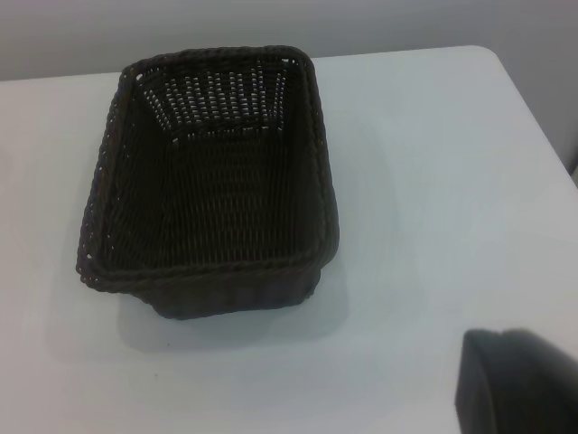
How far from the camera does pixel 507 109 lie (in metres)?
0.67

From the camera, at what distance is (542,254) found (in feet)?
1.71

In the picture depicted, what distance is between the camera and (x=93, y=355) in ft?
1.53

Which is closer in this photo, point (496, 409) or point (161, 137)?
point (496, 409)

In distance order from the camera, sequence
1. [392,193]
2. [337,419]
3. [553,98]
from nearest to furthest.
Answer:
[337,419] < [392,193] < [553,98]

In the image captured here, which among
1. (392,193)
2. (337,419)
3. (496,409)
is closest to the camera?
(496,409)

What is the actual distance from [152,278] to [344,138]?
33.1cm

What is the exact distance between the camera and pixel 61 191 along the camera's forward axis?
23.56 inches

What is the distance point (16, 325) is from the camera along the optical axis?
0.49 m

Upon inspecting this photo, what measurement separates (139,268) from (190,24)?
0.42 metres

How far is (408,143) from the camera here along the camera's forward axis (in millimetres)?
630

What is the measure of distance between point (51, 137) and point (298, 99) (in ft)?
1.01

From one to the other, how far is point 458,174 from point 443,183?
0.074ft

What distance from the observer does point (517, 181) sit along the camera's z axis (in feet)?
1.92

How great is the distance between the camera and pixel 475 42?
0.81 meters

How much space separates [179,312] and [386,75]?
43.3 cm

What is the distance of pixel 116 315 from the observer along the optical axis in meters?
0.49

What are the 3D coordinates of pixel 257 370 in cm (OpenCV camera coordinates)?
(-2.2, 12.2, 45.2)

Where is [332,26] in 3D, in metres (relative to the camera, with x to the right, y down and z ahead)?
(0.068, -0.273, 0.772)

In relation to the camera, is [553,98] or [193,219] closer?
[193,219]

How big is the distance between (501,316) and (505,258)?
0.07 m

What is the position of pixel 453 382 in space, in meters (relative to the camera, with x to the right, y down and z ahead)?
(0.134, 0.127, 0.439)

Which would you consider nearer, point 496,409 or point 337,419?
point 496,409
